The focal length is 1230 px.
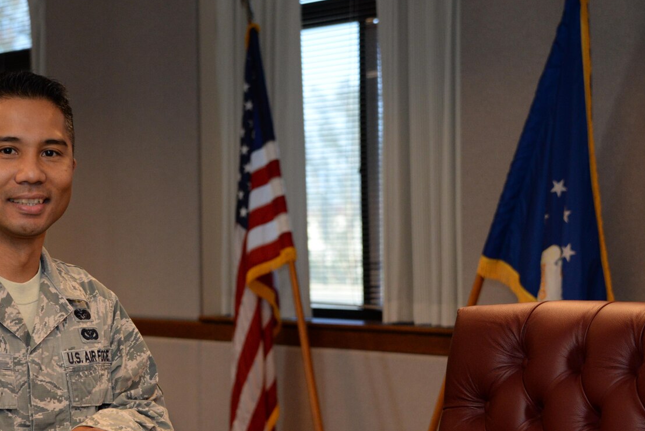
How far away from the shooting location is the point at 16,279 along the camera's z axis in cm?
209

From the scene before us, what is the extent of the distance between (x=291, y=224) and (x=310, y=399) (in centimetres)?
86

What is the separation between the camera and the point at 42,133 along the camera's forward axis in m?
2.02

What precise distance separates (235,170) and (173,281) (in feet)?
2.24

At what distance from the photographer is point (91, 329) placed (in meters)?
2.13

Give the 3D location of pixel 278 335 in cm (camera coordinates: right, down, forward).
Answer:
(-21, 57, 585)

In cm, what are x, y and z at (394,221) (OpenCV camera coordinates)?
(32, 3, 555)

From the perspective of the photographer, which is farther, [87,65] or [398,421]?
[87,65]

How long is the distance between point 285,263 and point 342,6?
1314mm

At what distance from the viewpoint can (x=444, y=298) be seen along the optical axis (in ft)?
17.4

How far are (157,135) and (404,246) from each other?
5.40 feet

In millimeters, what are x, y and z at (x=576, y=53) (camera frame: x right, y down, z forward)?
(886, -566, 4401)

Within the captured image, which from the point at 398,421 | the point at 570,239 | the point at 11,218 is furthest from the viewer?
the point at 398,421

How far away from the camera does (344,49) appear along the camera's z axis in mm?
5932

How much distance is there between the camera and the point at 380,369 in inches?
215

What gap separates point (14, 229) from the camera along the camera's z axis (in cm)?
201

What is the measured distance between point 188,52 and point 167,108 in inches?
12.9

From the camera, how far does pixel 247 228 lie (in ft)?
18.0

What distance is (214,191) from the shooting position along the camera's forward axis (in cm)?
628

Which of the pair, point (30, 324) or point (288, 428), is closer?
point (30, 324)

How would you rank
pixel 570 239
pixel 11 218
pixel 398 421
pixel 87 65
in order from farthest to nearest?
pixel 87 65 → pixel 398 421 → pixel 570 239 → pixel 11 218

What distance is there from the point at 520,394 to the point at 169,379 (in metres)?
4.16

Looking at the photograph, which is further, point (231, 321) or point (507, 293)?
point (231, 321)
